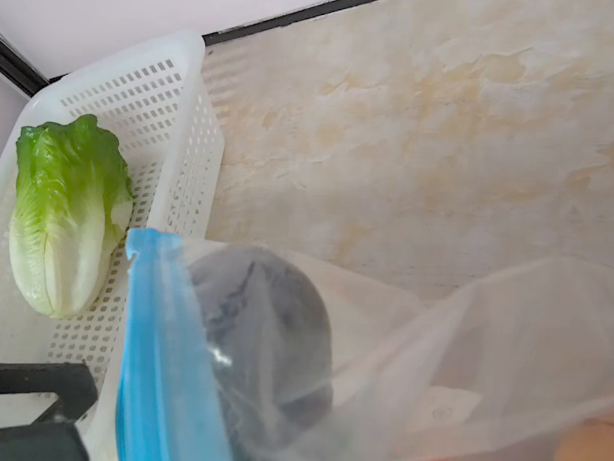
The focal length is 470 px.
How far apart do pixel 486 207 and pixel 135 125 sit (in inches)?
14.00

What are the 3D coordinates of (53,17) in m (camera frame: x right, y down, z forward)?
(-0.371, -0.291, 0.650)

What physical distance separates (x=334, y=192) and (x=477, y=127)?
11.3cm

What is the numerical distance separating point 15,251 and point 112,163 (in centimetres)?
12.5

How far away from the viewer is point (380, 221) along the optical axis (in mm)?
378

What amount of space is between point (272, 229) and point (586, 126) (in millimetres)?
229

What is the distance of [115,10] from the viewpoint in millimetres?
622

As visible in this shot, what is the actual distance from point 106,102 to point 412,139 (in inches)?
12.36

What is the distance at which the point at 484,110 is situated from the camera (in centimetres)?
38.6

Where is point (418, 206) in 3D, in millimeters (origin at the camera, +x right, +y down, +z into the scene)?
(78, -16, 371)

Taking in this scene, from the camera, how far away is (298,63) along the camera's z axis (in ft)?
1.629

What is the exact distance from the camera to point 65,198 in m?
0.408

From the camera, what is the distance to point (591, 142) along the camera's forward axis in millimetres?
343

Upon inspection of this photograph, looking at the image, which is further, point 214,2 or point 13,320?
point 214,2

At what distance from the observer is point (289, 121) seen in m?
0.465

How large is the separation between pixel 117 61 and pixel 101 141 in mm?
75

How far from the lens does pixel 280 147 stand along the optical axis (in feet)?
1.494

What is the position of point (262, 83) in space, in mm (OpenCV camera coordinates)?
(-51, -145, 508)

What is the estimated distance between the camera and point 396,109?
42.0 cm

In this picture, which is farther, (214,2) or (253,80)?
(214,2)
